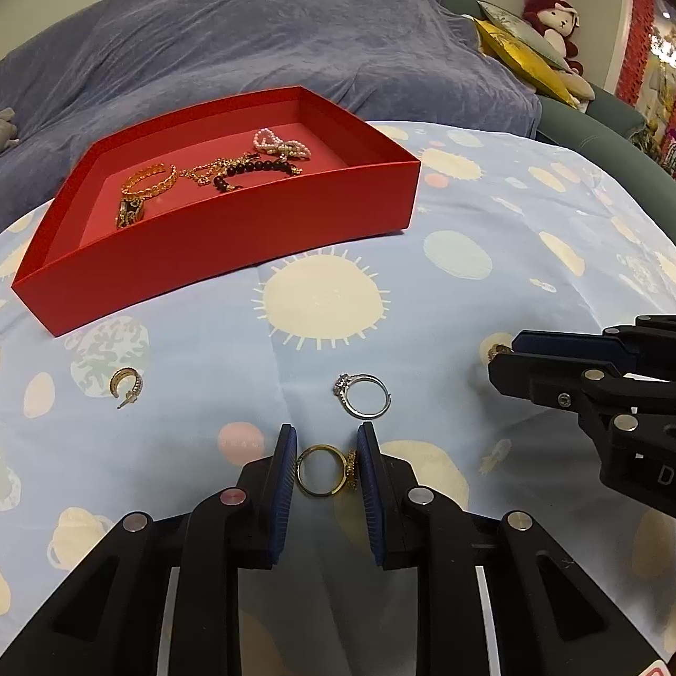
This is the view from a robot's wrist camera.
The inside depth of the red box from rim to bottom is 49 millimetres.
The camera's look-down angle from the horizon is 55°.
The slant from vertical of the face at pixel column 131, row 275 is 1°.
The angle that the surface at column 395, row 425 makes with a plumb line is 90°.
